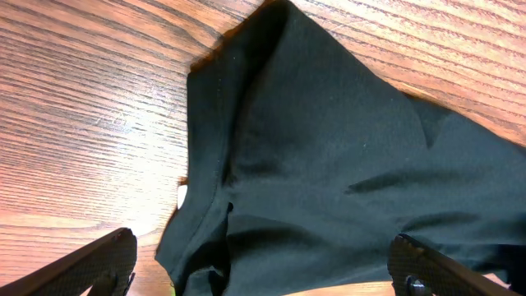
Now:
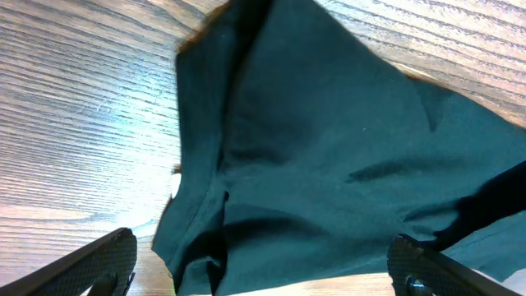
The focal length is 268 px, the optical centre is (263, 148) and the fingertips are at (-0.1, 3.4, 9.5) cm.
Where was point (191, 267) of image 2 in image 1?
[194, 277]
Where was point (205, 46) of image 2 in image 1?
[217, 65]
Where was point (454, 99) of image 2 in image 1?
[451, 116]
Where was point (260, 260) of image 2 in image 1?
[262, 270]
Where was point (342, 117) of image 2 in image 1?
[343, 134]
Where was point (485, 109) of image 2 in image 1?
[479, 126]
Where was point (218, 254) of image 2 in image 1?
[221, 264]
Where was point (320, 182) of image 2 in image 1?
[321, 194]
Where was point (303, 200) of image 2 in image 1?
[304, 211]
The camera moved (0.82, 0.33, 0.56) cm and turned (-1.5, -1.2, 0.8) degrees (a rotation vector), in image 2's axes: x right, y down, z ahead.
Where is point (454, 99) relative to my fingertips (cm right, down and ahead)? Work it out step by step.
In image 1: (451, 116)
Lens distortion: small
Corrected for the turn = (451, 116) rotated by (1.5, 1.2, -0.8) degrees = (460, 106)
Parallax in y = 106 - 99 = 7 px, too small to triangulate
Depth ≈ 16.0 cm
Right of the camera ≈ 11.6 cm
Down from the camera ≈ -3.0 cm
Offset = (right, down, depth) - fingertips = (11.6, -3.0, 16.0) - (-0.1, 3.4, 9.5) = (11.7, -6.4, 6.5) cm
Between the fingers? no
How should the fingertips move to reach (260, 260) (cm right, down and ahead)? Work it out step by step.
In image 1: (262, 270)
Lens distortion: small
Corrected for the turn = (262, 270) rotated by (1.5, 1.2, -0.8) degrees = (269, 262)
Parallax in x = 269 - 260 = 9 px, too small to triangulate
Depth ≈ 19.9 cm
Right of the camera = (x - centre x) × depth / focal length = (260 - 263) × 19.9 / 268 = -0.2 cm
Down from the camera = (y - centre y) × depth / focal length = (260 - 148) × 19.9 / 268 = 8.3 cm
Offset = (right, down, depth) - fingertips = (-0.2, 8.3, 19.9) - (-0.1, 3.4, 9.5) = (-0.1, 4.9, 10.4) cm
Between the fingers? no
